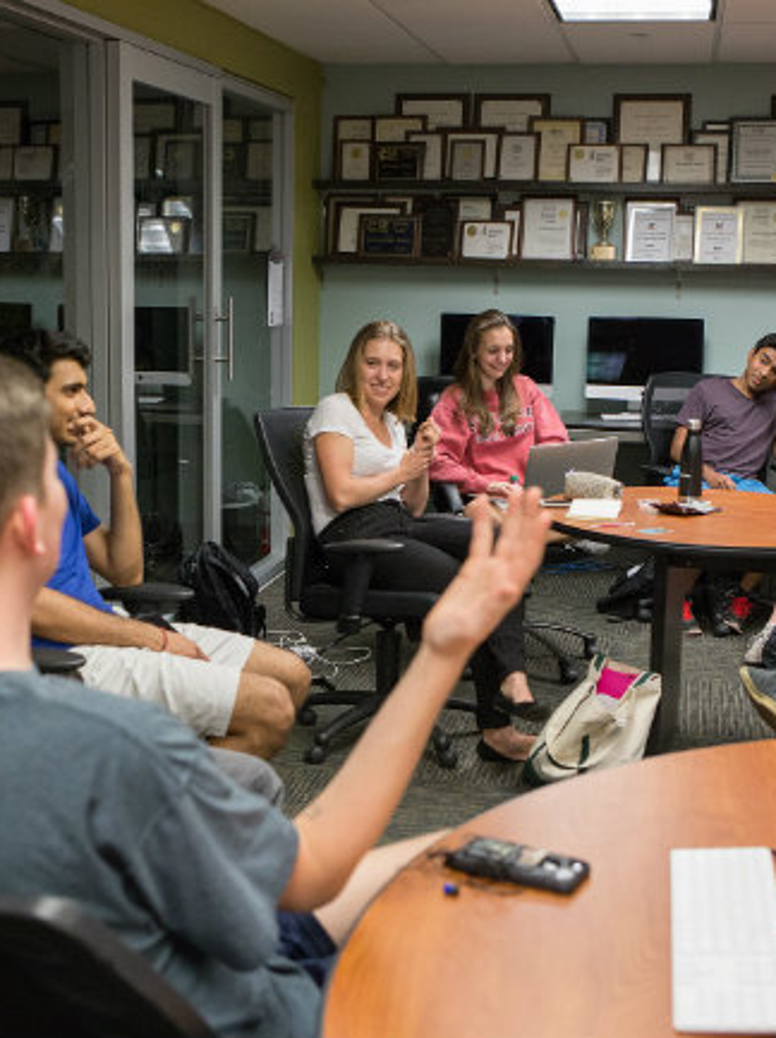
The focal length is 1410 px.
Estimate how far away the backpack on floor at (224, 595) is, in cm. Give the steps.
Edge pixels: (219, 544), (219, 629)
Real span ≈ 24.4 cm
Span in pixels = 629 - 544 = 85 px
Depth = focal length · real span / span in pixels = 1410 · 24.4 / 85 = 404.8 cm
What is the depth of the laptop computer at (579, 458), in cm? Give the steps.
Edge pixels: (524, 474), (616, 460)
Real span ≈ 29.0 cm
Span in pixels = √((616 - 524)² + (474 - 460)²) = 93 px
Depth = focal length · real span / span in pixels = 1410 · 29.0 / 93 = 439.7 cm
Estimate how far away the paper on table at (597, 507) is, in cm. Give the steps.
Edge pixels: (567, 509), (621, 508)
Real span ≈ 15.0 cm
Span in pixels = √((621 - 567)² + (509 - 508)²) = 54 px
Depth = focal length · real span / span in pixels = 1410 · 15.0 / 54 = 391.7 cm
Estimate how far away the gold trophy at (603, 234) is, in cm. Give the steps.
Edge pixels: (603, 199), (602, 262)
Real span ≈ 29.3 cm
Span in pixels = √((603 - 602)² + (262 - 199)²) = 63 px
Depth = focal length · real span / span in pixels = 1410 · 29.3 / 63 = 655.8 cm
